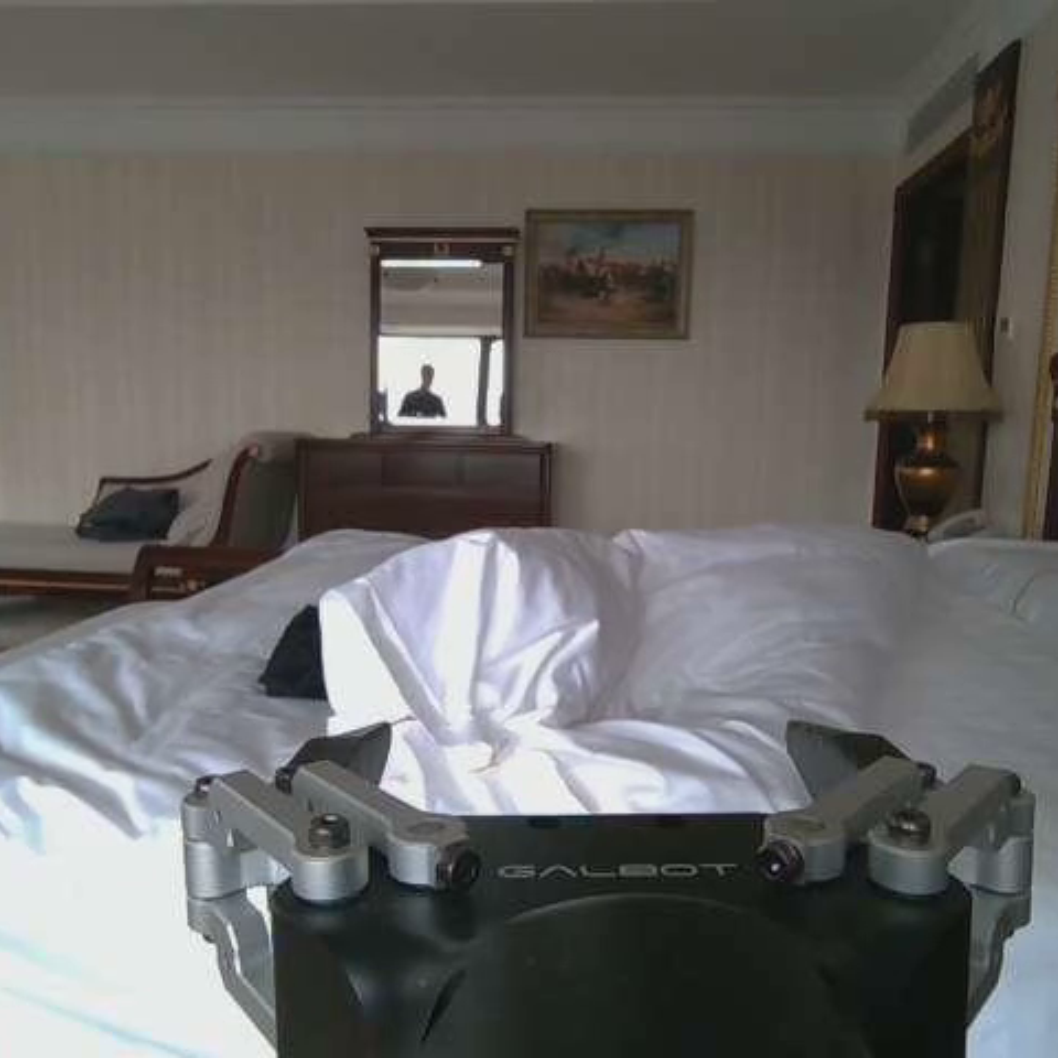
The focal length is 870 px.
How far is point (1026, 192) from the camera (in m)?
2.816
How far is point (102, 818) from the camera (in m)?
0.734
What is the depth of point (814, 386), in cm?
423.4
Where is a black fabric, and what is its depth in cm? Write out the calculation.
Location: (131, 512)
Edge pixels: (82, 514), (175, 514)
Span in pixels = 175 - 82 = 93 px
Physical span ≈ 42.6 cm
Depth = focal length × physical span / span in pixels = 870 × 42.6 / 93 = 398.5 cm
